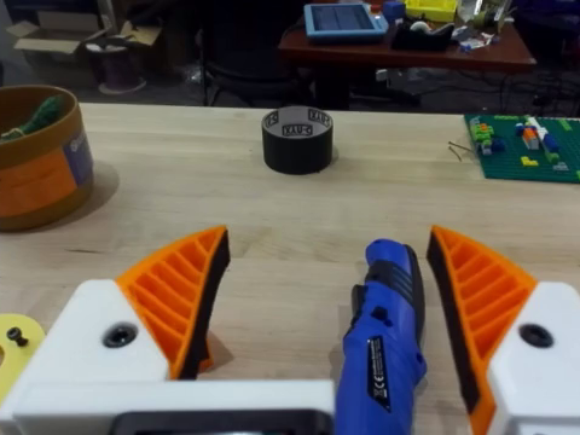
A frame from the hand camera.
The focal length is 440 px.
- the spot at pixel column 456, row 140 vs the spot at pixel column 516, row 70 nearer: The spot at pixel column 456, row 140.
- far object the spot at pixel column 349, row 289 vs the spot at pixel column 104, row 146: The spot at pixel column 104, row 146.
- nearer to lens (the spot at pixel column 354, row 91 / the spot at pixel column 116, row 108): The spot at pixel column 116, row 108.
